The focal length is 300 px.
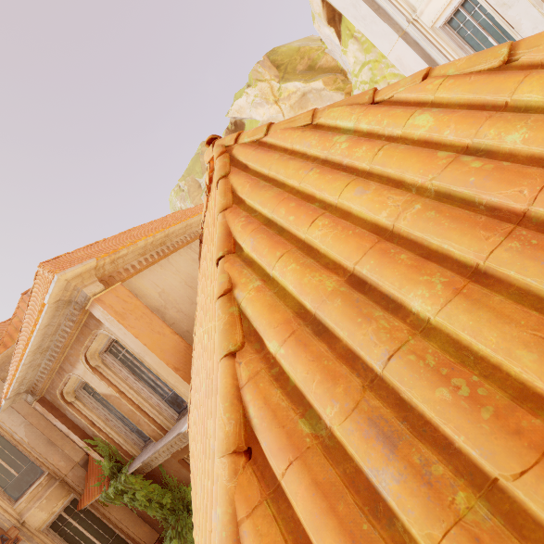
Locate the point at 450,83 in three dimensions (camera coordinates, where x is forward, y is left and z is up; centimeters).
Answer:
(156, -95, 100)

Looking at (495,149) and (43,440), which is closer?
(495,149)

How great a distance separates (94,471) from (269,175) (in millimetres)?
12009

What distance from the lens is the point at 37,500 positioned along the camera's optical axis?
977 cm

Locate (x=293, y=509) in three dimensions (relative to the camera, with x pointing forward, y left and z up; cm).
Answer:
(101, -7, -80)

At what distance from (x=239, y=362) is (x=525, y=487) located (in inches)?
39.9

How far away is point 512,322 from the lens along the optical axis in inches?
35.5

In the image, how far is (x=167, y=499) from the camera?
8.52 m

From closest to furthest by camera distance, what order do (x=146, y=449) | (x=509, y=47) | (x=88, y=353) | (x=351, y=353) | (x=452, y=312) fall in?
(x=452, y=312)
(x=351, y=353)
(x=509, y=47)
(x=88, y=353)
(x=146, y=449)

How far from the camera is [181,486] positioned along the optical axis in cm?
862

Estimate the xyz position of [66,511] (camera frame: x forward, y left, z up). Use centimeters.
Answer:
(1013, 699, -811)

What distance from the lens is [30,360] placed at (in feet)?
24.3

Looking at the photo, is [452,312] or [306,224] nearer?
[452,312]

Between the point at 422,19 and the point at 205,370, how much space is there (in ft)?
32.9

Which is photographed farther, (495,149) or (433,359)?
(495,149)

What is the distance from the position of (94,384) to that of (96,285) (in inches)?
121

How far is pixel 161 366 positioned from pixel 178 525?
5.70 metres

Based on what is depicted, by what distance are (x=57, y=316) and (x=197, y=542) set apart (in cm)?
606

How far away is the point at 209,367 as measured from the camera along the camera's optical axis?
2367 millimetres

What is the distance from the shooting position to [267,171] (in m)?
2.17

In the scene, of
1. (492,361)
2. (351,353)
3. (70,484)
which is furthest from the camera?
(70,484)

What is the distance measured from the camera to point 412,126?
1570 millimetres

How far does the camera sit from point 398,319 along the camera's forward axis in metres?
1.13
